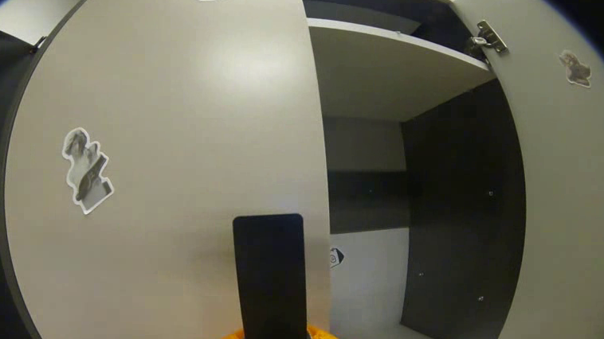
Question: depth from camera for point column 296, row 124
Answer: approx. 15.1 cm

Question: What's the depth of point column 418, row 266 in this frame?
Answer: approx. 40.6 cm

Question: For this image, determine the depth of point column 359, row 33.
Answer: approx. 20.9 cm

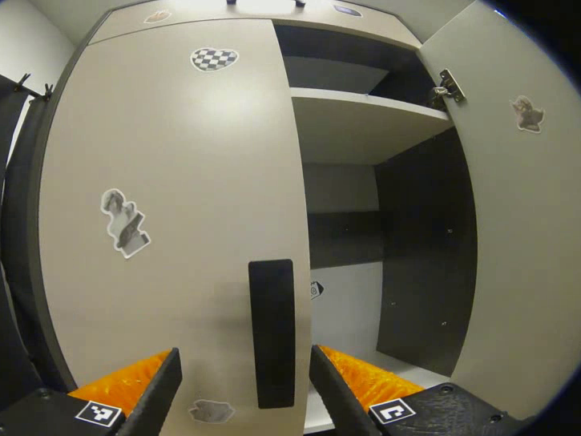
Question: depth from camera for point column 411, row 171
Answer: approx. 41.1 cm

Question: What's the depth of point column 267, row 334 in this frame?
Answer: approx. 16.7 cm

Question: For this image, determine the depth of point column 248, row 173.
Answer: approx. 20.2 cm

